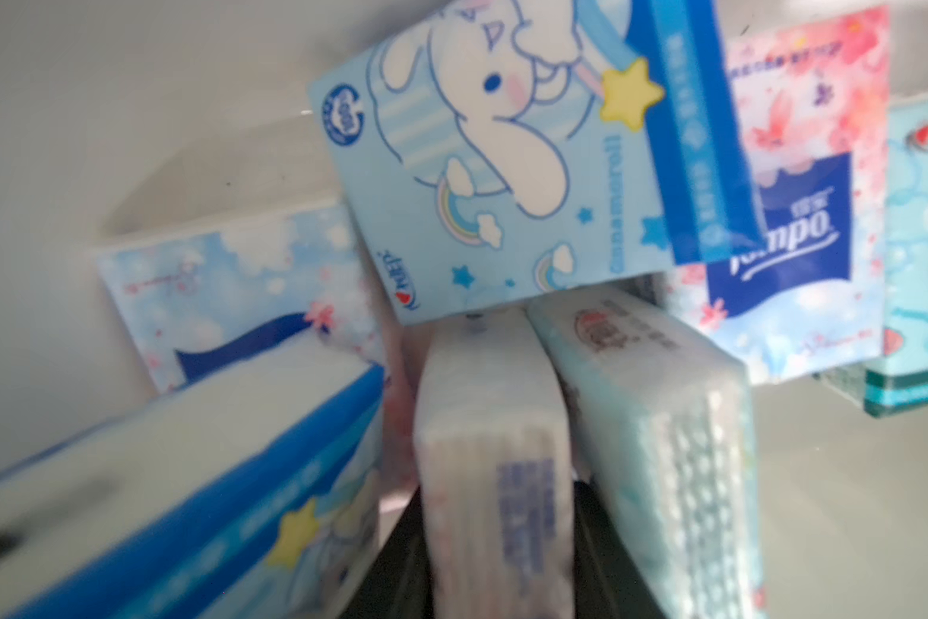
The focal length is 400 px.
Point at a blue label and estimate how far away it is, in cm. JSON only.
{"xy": [807, 202], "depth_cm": 8.4}
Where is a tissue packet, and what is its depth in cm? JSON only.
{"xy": [534, 132], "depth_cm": 6.7}
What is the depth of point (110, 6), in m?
0.090
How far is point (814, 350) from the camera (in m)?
0.094
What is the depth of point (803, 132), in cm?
8.2
